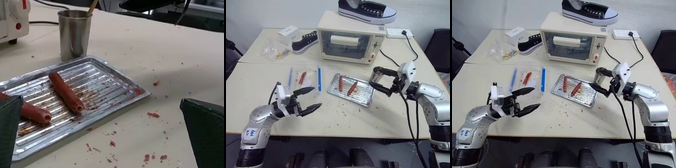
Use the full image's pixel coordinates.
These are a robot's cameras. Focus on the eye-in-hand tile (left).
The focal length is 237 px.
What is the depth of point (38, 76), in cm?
36.0
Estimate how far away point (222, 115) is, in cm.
7.7
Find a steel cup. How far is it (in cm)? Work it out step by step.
Location: (75, 35)
Edges: (74, 9), (77, 57)
Size in pixels = √((77 - 74)² + (57 - 9)²) = 48 px
Physical size ≈ 8.5 cm
Depth = focal length · physical size / size in pixels = 237 · 8.5 / 48 = 42.0 cm
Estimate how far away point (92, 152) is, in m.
0.236
